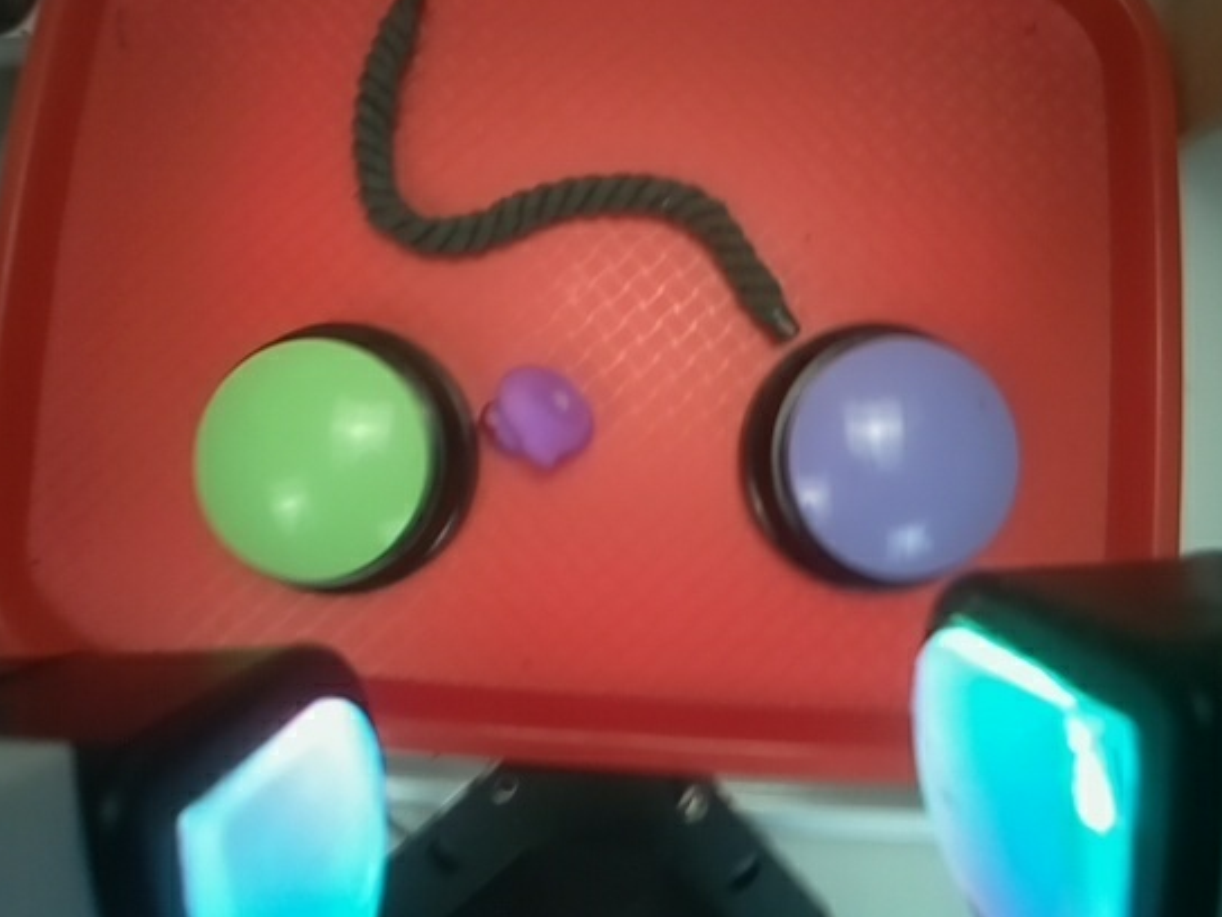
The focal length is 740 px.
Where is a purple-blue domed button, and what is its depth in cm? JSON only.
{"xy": [879, 441], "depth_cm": 21.7}
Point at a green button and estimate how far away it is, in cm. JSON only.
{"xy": [315, 457], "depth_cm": 21.3}
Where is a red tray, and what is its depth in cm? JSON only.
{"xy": [919, 93], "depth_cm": 26.8}
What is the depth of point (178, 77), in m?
0.253
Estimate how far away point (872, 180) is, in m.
0.263
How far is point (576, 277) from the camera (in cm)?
25.4
